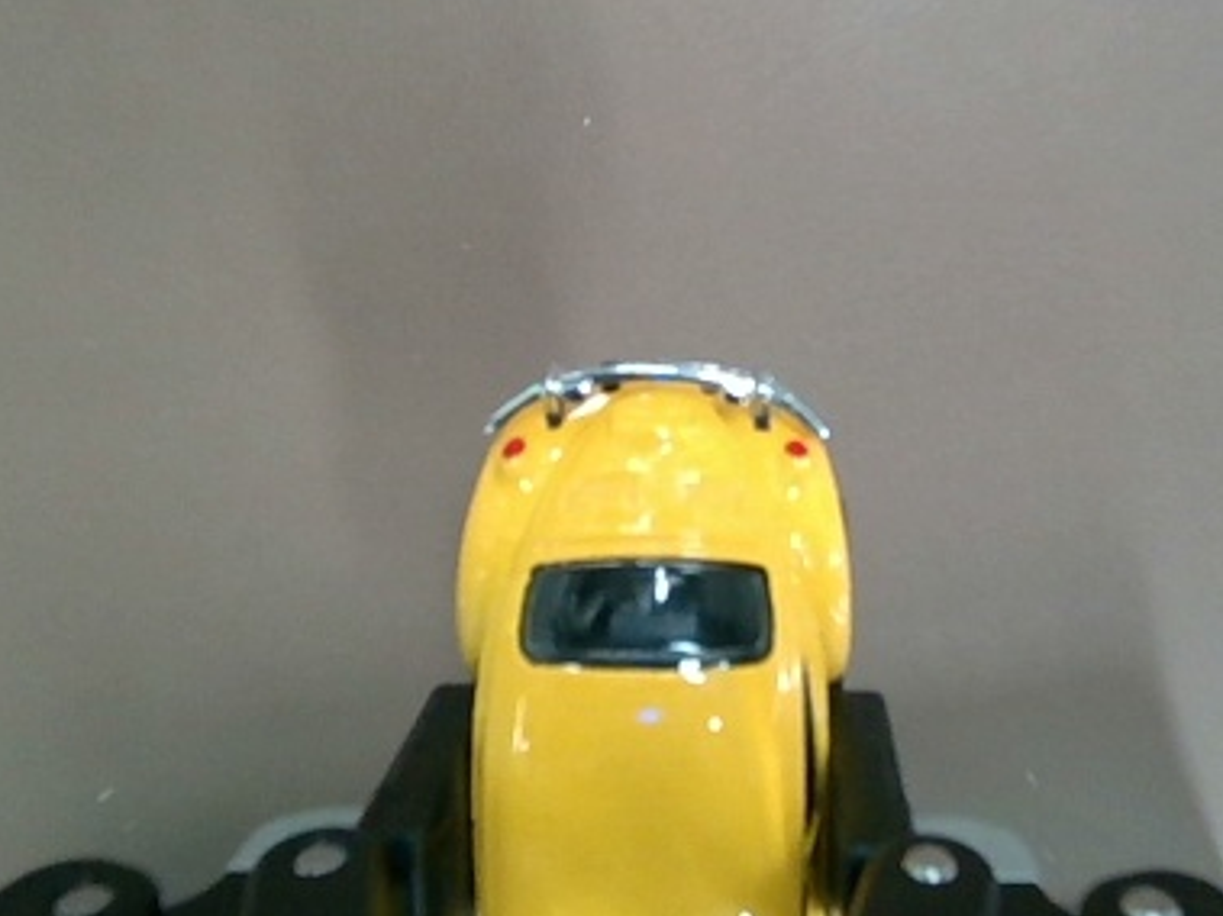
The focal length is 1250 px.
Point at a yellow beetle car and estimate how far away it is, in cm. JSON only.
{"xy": [656, 607], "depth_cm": 13.4}
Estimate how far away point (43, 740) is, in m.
0.271
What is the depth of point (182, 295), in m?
0.268
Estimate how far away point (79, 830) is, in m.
0.272
